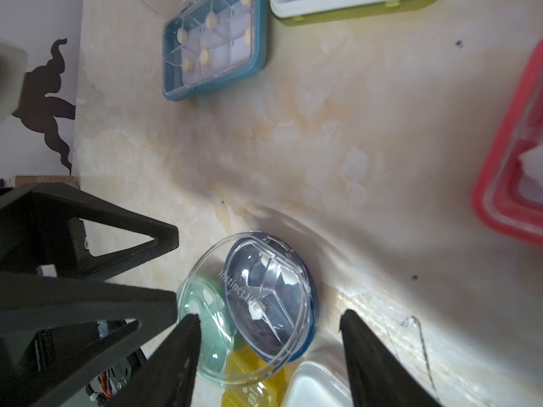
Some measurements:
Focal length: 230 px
### Need depth of the spot at pixel (x=42, y=258) from the camera. Reply in plain English.
Estimated at 14 centimeters.

### In this image, which is closer: the spot at pixel (x=245, y=292) or the spot at pixel (x=406, y=107)? Reply in plain English.
The spot at pixel (x=406, y=107) is closest.

### Find the real distance, not the image one, between the spot at pixel (x=507, y=325) and the spot at pixel (x=406, y=107). Reply in plain English.
Just about 10 centimeters.

### What depth does the camera see the spot at pixel (x=248, y=220) at? Reply in plain English.
Close to 18 centimeters.

